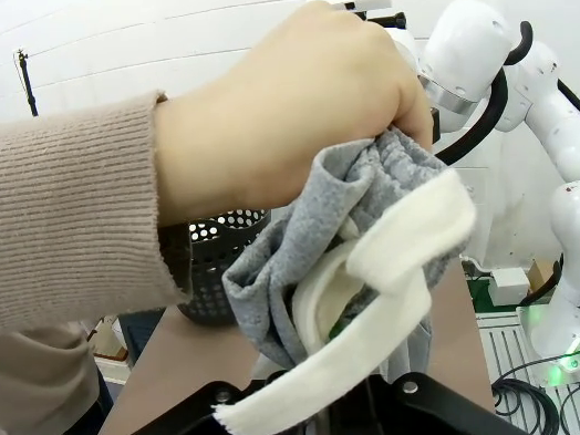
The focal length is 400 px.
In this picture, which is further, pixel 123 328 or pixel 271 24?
pixel 271 24

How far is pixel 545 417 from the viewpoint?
592 mm

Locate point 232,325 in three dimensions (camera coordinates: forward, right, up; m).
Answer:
(0.704, -0.103, -0.197)

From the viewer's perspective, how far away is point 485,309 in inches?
61.67

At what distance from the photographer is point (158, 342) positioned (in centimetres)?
67.4

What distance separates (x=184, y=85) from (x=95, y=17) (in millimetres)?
571

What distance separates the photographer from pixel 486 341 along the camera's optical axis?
0.787m

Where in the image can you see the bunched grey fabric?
[308,256]

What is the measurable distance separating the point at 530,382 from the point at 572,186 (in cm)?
42.1

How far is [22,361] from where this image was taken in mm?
448

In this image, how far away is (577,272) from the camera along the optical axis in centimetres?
55.1

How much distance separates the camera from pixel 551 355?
66.9cm

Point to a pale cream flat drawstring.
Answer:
[369,317]

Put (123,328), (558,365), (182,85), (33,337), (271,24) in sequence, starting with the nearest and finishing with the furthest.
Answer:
(33,337) → (558,365) → (123,328) → (271,24) → (182,85)

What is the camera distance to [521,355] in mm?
727

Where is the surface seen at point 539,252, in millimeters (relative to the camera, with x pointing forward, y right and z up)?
(1763, 1273, -188)

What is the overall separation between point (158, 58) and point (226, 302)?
135.1 cm

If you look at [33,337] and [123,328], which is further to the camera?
[123,328]

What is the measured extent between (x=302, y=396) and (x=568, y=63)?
184.6cm
